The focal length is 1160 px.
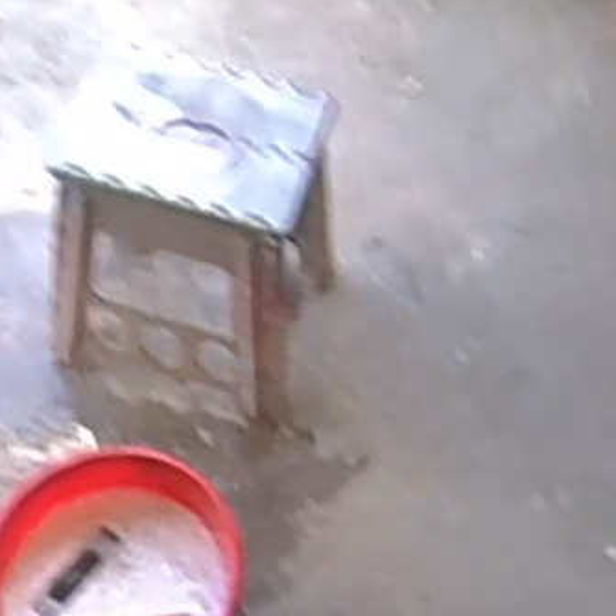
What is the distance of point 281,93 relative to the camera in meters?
1.391

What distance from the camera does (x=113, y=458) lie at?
1.314m

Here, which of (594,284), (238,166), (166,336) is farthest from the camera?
(594,284)

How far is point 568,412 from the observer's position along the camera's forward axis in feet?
5.505

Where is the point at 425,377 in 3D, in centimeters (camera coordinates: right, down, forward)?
(16.2, 9.4, 162.1)

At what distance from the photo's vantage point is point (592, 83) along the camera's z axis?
2.046m

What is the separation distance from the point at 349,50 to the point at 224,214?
0.872m

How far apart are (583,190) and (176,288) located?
2.228 feet

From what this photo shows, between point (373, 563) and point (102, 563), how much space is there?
37.0 centimetres

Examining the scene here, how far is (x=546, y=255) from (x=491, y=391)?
28.5cm

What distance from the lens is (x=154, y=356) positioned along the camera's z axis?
1562 millimetres

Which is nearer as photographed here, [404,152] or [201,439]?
[201,439]

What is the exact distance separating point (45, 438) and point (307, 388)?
35.4cm

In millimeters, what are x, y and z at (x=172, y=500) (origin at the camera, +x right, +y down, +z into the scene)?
(-152, 214, 1323)

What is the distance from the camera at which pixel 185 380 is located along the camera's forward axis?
158.3 centimetres

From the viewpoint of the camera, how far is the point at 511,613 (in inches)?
58.31

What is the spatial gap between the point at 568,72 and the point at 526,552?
32.93 inches

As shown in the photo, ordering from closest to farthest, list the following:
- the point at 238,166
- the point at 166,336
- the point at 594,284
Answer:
the point at 238,166 → the point at 166,336 → the point at 594,284

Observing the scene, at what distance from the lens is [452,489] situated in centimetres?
155.9

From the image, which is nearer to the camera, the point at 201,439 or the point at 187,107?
the point at 187,107

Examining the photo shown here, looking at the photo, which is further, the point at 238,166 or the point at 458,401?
the point at 458,401

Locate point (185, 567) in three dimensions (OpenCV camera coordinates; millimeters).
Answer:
(-135, 283, 1306)

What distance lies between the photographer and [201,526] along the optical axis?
4.340 ft
